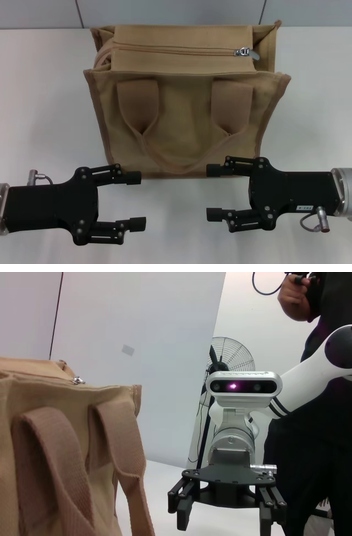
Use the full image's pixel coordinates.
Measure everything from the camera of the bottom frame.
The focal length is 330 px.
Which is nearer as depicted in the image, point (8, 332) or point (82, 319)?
point (8, 332)

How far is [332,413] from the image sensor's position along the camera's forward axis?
0.889 metres

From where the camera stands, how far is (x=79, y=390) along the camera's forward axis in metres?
0.204

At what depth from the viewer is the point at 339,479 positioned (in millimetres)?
923

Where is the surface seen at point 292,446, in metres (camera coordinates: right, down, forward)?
(0.345, 0.118, 0.966)

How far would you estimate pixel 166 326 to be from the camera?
2.851ft

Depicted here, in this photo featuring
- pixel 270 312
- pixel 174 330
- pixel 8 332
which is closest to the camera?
pixel 8 332

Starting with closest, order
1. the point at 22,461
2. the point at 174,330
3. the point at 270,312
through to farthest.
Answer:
the point at 22,461 → the point at 174,330 → the point at 270,312

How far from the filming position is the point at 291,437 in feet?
3.167

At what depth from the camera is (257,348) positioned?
1.960m

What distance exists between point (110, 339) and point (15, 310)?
9.46 inches

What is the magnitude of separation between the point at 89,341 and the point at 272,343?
133.6 cm

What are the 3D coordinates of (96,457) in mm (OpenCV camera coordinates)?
(-56, 38, 245)

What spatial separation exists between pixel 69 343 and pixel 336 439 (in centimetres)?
75.5

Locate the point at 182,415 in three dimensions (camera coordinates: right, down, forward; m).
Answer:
(0.027, 0.026, 0.901)

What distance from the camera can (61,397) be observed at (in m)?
0.182

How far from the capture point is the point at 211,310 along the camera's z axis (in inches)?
33.53

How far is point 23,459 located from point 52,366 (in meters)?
0.162

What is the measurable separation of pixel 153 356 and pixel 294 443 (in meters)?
0.470

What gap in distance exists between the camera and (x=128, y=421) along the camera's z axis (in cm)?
25.9

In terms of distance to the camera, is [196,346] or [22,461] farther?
[196,346]

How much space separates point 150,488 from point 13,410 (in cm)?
56.4

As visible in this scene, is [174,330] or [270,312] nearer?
[174,330]
